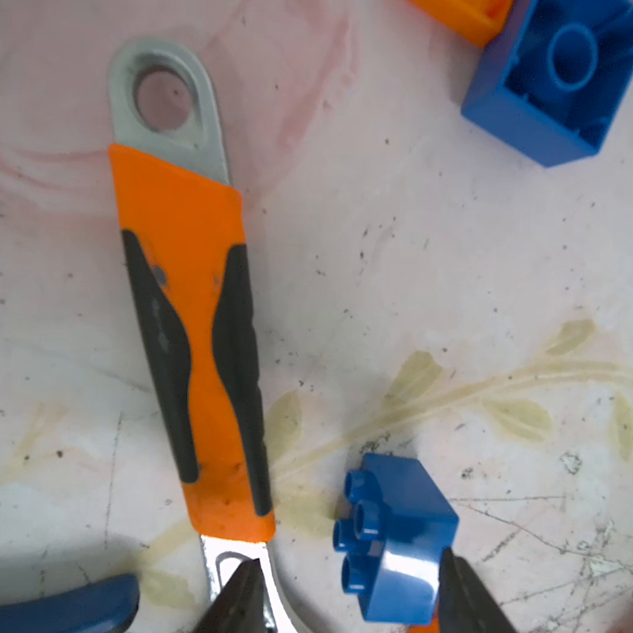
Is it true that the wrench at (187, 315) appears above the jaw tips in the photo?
Yes.
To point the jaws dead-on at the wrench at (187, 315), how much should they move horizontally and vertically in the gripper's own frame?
1.6 inches left; 2.0 inches up.
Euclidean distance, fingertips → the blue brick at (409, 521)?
0.8 inches.
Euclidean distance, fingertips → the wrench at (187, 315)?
2.8 inches.
